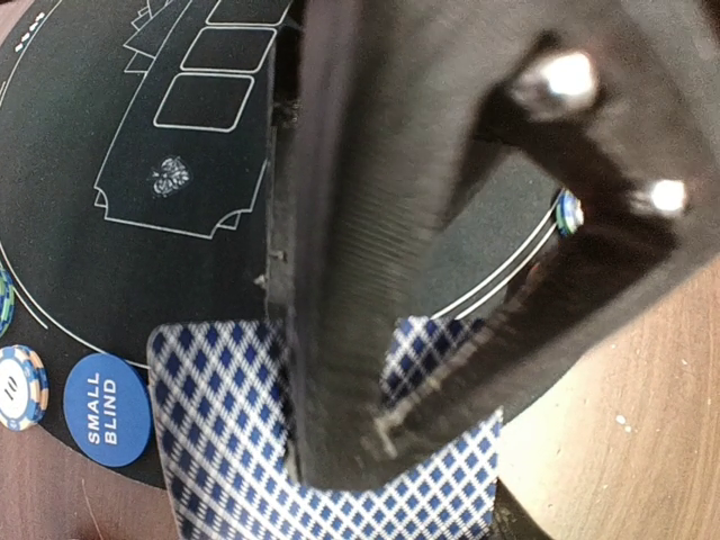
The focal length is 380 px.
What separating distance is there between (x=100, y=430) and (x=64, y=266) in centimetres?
7.8

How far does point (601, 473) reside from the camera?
13.5 centimetres

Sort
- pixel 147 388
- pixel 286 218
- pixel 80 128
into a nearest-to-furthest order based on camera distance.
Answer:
pixel 286 218, pixel 147 388, pixel 80 128

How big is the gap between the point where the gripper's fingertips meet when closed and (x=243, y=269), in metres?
0.09

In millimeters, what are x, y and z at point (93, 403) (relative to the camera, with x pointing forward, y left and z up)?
(125, 116, -51)

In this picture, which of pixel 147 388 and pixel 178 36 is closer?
pixel 147 388

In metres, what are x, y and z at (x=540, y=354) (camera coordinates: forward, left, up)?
(0.048, -0.023, -0.010)

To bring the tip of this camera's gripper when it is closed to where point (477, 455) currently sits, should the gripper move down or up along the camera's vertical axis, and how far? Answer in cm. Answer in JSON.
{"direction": "up", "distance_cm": 2.1}

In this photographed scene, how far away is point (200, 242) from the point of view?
0.14m

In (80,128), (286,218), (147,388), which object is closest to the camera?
(286,218)

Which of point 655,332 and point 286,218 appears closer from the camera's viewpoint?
point 286,218

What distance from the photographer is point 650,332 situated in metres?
0.15

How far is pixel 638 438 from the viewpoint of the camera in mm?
138

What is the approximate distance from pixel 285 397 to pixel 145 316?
11.3cm

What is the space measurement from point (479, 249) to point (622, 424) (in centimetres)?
10.7

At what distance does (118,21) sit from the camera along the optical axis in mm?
167

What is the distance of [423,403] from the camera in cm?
5.4

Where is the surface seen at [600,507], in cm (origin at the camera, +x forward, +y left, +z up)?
(13.2, -10.7, -10.5)

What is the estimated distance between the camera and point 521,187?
15.3cm

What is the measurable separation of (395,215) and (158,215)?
0.491ft

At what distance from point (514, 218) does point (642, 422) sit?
11.7 centimetres

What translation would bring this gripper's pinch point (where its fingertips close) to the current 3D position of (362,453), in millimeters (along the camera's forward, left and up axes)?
(-42, 2, 28)

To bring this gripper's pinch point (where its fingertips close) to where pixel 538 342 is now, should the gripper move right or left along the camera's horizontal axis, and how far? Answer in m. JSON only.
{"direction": "right", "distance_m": 0.022}

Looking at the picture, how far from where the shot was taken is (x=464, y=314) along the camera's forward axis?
142 millimetres

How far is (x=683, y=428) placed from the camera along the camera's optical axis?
0.458ft

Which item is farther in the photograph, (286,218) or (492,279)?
(492,279)

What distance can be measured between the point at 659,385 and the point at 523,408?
0.08 metres
